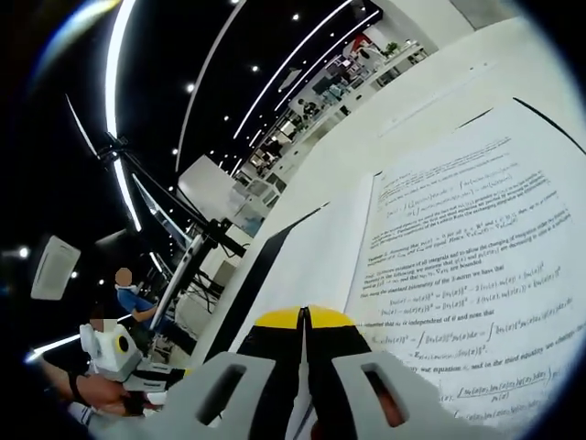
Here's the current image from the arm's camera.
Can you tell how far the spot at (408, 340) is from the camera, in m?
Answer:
Depth: 0.07 metres.
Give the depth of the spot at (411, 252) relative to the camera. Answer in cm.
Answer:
Approximately 11 centimetres.
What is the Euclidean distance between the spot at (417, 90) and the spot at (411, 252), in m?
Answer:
My estimate is 0.44 metres.
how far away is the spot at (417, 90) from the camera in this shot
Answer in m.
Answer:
Close to 0.31 metres.
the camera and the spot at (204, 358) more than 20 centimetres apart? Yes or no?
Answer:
Yes
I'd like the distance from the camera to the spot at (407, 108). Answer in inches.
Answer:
It's about 11 inches away.
